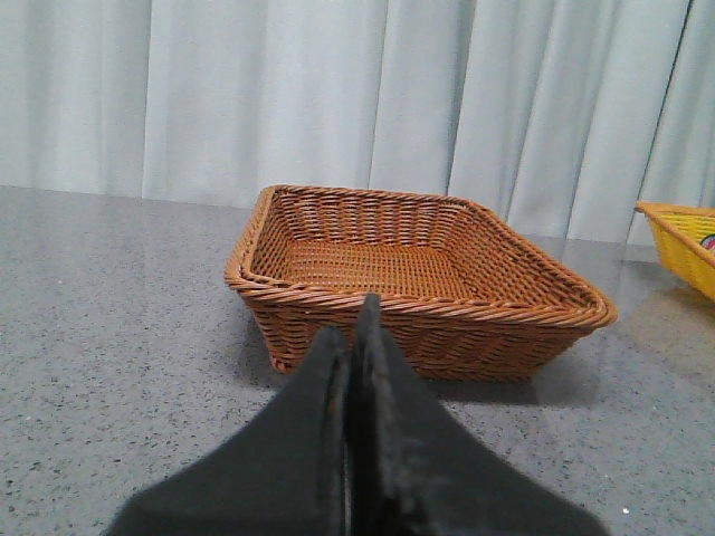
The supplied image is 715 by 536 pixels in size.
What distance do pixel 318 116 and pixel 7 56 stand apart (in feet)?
1.34

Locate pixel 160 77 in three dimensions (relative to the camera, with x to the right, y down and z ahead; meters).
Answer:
(-0.262, -0.219, 0.729)

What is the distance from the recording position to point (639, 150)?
79.1cm

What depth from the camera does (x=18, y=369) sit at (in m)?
0.32

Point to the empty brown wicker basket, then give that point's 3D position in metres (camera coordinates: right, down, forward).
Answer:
[413, 303], at (0.031, 0.034, 0.306)

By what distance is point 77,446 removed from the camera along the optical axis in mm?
264

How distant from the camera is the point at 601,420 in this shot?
0.34 meters

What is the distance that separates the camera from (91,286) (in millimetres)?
454

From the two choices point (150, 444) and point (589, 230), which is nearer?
point (150, 444)

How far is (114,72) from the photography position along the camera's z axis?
28.46 inches

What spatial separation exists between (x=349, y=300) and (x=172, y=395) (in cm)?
11.5

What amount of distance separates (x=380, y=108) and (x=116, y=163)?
37.1cm

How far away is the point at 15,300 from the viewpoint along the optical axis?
41.1cm

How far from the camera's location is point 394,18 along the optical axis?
71.6 cm

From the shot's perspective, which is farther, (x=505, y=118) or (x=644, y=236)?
(x=644, y=236)

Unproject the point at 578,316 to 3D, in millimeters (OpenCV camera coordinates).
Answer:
(127, 42, 318)

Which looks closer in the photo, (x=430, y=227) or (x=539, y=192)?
(x=430, y=227)

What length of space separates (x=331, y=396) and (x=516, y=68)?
2.428ft
